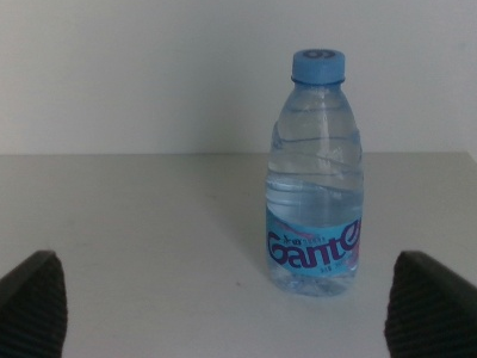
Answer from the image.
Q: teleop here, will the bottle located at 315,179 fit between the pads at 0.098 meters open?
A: Yep
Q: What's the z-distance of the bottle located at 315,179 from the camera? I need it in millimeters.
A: Around 336 millimeters.
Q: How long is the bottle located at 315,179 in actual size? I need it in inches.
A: I'd put the bottle located at 315,179 at 6.4 inches.
